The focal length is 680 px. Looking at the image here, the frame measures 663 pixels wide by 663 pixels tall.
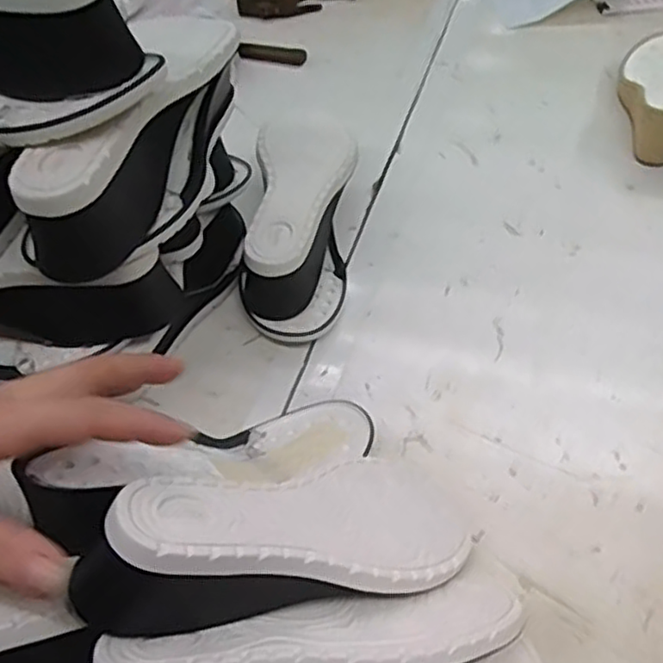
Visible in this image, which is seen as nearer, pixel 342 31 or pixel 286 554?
pixel 286 554

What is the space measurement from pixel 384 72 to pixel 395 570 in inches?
24.96

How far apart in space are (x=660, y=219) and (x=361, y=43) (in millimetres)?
447

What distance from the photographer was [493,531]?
429mm

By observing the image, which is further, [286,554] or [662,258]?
[662,258]

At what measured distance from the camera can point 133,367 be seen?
0.34m

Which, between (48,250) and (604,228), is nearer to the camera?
(48,250)

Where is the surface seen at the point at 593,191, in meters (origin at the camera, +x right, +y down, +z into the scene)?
(0.248, -0.133, 0.646)

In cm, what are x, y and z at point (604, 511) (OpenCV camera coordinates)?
(17.3, 11.4, 43.1)

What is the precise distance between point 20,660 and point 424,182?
20.68 inches

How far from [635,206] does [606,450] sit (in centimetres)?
27.2

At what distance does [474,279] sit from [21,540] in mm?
415

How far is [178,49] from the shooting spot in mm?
422

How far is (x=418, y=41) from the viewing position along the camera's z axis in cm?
85.8

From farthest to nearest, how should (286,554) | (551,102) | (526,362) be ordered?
(551,102) → (526,362) → (286,554)

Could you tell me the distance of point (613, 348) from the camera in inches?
20.41

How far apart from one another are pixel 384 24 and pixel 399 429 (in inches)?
24.73

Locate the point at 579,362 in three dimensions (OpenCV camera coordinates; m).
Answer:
(0.186, 0.024, 0.511)

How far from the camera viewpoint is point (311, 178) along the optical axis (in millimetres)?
560

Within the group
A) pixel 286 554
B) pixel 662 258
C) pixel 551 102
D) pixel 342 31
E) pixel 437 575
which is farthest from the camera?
pixel 342 31

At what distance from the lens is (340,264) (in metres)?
0.59

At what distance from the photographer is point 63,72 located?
0.39m

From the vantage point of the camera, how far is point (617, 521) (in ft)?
1.40
